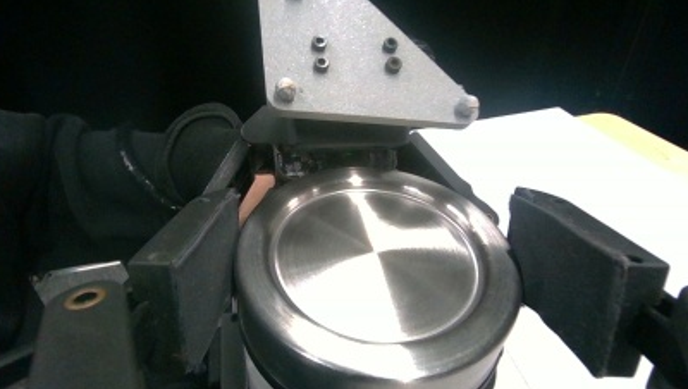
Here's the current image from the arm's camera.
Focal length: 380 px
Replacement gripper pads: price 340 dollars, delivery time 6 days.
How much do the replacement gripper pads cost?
The replacement gripper pads cost 340 dollars.
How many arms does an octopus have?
An octopus has eight arms.
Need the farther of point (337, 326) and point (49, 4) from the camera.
In this photo, of point (337, 326) and point (49, 4), the more distant one is point (49, 4).
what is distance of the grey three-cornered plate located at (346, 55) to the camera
The estimated depth of the grey three-cornered plate located at (346, 55) from the camera is 11 centimetres.
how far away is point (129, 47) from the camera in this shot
The camera depth at point (129, 47) is 74 centimetres.
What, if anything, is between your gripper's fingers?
A round, shiny metal object is between my gripper's fingers.
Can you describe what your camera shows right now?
A round, brushed-metal object sits between two dark gripper pads, with a grey metal plate fixed by screws above it. Dark fabric is visible on the left, and a white sheet-like surface with a bit of yellow at its edge is on the right. The background is mostly black.
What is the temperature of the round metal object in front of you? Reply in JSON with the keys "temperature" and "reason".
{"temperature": null, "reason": "I can't tell how warm or cold it is from a photo."}
